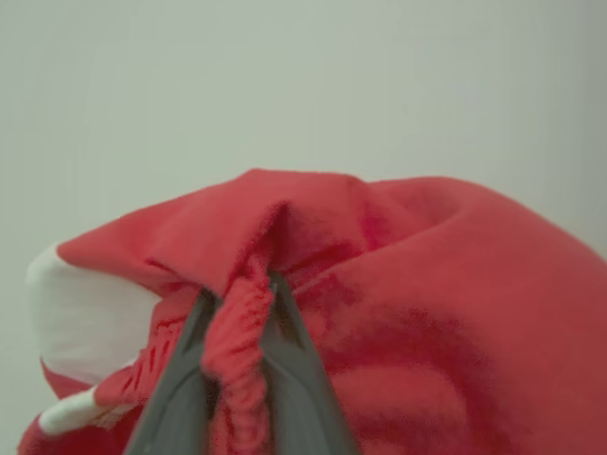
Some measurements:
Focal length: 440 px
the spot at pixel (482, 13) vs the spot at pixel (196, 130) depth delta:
10.6cm
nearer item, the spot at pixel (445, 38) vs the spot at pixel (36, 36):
The spot at pixel (36, 36)
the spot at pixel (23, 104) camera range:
36.7cm
